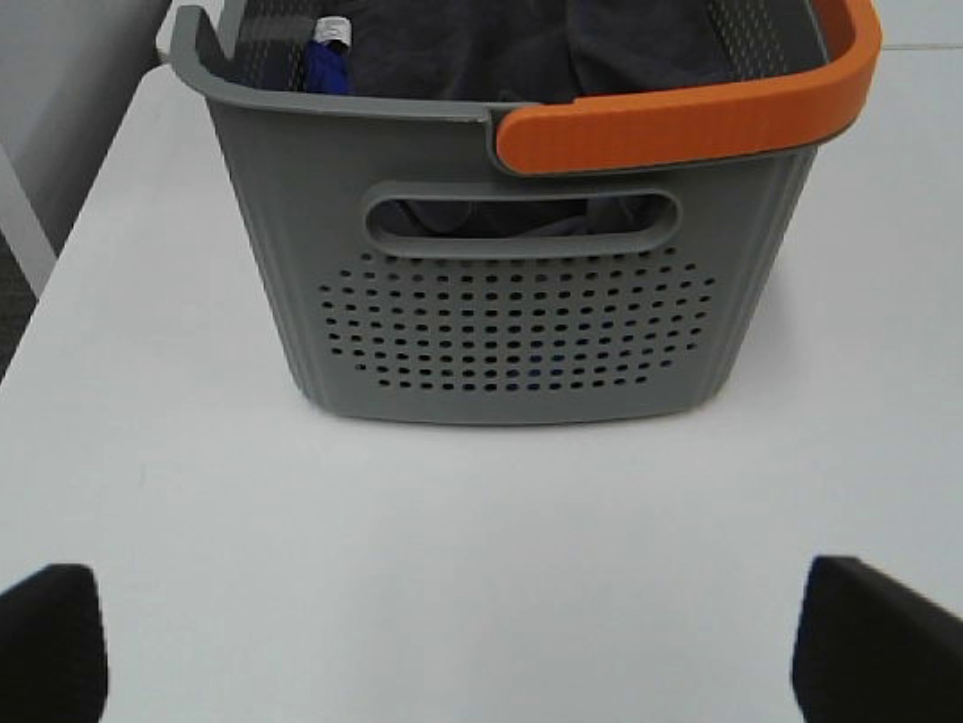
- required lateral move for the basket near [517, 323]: right
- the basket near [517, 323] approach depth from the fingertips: 267 millimeters
